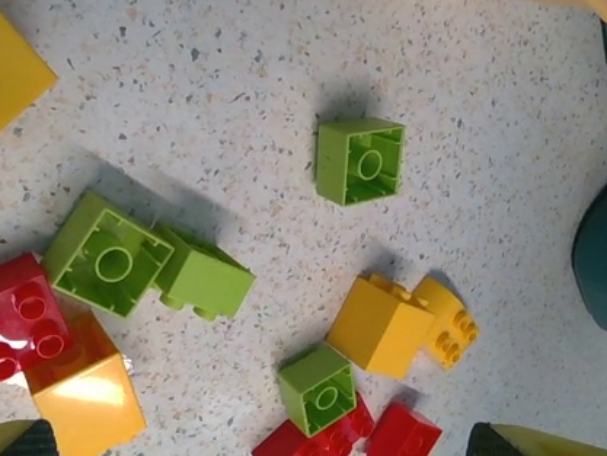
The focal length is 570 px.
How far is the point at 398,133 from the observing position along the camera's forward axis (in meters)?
0.246

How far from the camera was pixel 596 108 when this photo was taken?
14.82 inches

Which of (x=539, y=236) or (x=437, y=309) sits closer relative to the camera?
(x=437, y=309)

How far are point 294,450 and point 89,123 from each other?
192 mm

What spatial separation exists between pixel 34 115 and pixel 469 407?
35.7cm

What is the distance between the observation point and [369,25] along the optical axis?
0.246m

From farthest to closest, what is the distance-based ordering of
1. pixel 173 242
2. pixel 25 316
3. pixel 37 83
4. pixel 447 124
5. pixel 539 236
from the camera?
1. pixel 539 236
2. pixel 447 124
3. pixel 173 242
4. pixel 25 316
5. pixel 37 83

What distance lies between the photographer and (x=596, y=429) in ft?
1.929

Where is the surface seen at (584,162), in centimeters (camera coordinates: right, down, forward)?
(18.5, -4.3, 39.1)

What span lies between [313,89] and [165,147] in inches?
2.75

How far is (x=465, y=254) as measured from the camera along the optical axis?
346 millimetres

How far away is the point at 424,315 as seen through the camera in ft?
0.940

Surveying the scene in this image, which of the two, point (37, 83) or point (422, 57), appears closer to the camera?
point (37, 83)

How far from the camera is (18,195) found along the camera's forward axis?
0.182 meters

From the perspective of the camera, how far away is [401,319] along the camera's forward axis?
27.5 cm

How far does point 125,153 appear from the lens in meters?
0.200

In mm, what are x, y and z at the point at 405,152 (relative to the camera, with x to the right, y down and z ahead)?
(50, -37, 286)

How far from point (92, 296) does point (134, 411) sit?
0.155 ft

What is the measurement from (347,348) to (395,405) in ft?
0.293

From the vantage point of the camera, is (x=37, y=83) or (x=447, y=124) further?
(x=447, y=124)

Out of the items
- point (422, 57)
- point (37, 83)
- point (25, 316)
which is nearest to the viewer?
point (37, 83)

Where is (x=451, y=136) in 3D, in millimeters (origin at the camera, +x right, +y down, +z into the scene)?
(76, -47, 303)

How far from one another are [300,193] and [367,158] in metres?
0.033
